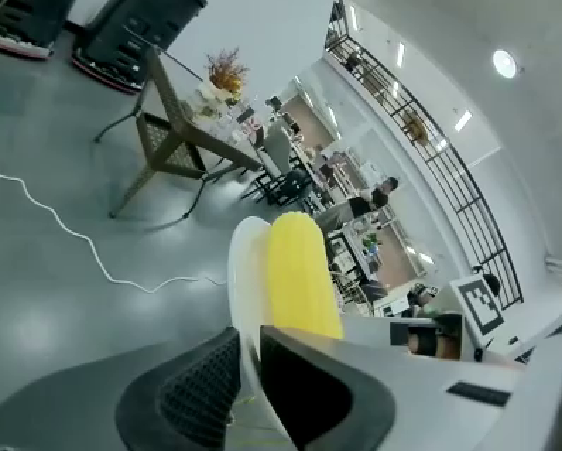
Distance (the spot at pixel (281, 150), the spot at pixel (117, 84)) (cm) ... 167
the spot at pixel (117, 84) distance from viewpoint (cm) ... 124
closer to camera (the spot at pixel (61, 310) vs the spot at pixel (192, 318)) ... spot at pixel (61, 310)
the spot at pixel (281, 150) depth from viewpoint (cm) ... 220
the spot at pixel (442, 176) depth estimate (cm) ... 435
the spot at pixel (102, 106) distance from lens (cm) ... 108
